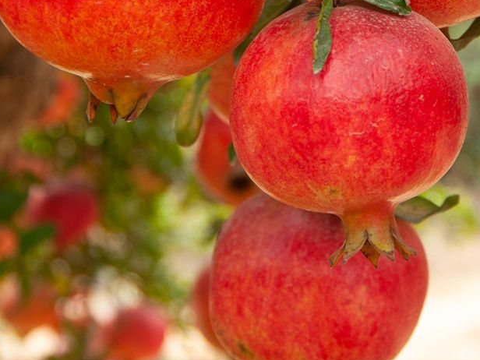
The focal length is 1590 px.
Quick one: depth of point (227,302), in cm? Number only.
69.3
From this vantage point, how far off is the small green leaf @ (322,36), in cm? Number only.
56.1
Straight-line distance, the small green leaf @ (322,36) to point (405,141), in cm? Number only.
4.7
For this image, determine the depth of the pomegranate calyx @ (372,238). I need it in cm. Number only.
59.6
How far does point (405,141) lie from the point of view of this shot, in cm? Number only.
56.2
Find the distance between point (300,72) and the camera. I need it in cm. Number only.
56.8
